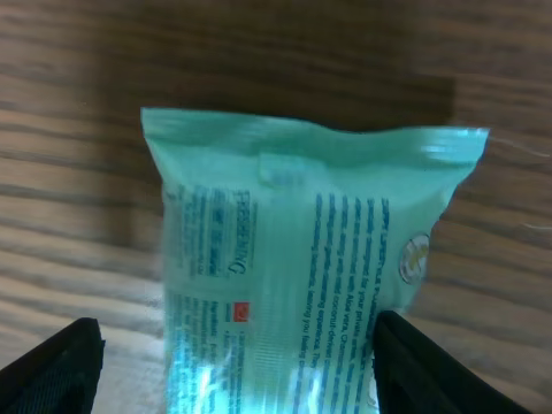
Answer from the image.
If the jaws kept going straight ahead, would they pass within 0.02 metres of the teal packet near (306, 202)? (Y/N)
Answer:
N
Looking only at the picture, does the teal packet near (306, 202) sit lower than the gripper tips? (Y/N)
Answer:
N
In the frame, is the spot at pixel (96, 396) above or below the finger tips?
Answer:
below
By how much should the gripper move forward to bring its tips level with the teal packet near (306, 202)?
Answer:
~0.009 metres
